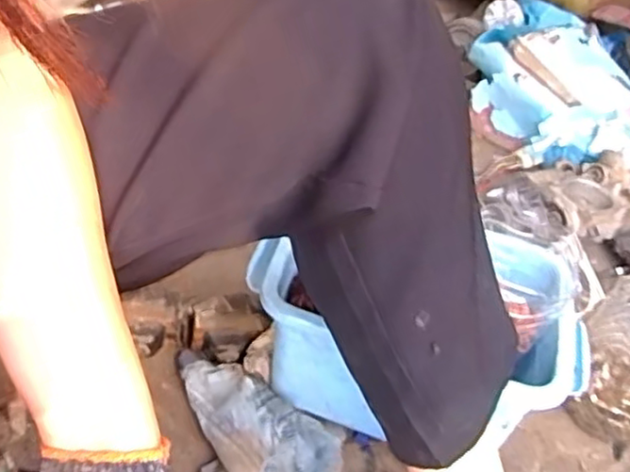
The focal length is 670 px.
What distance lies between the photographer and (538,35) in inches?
42.53

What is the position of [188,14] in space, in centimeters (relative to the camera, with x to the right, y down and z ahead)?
(-6.6, -11.5, 33.6)

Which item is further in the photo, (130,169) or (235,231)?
(235,231)

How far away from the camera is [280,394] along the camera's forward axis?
66.8cm

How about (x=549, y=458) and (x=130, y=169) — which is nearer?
(x=130, y=169)

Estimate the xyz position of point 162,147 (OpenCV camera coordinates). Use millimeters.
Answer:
(-80, -46, 339)

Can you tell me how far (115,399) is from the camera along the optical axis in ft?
1.081

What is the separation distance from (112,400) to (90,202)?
0.334 ft

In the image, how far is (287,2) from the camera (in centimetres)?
34.3

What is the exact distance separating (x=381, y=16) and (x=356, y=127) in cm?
5.9

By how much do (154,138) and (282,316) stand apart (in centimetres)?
27.1

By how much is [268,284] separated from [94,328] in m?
0.274

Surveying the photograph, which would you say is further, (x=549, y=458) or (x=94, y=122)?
(x=549, y=458)

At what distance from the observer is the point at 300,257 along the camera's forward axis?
1.561 ft

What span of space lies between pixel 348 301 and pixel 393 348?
0.042 meters

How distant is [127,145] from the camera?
343mm

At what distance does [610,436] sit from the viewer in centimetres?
71.6

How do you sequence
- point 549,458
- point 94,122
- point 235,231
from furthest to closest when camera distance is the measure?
point 549,458 > point 235,231 > point 94,122

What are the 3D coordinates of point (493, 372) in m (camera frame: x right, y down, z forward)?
(0.126, 0.097, 0.505)

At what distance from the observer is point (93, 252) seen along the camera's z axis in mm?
337

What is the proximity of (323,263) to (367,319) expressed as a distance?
44 mm

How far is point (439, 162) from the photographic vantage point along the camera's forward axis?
413mm

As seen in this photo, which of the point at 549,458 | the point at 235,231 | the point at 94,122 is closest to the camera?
the point at 94,122
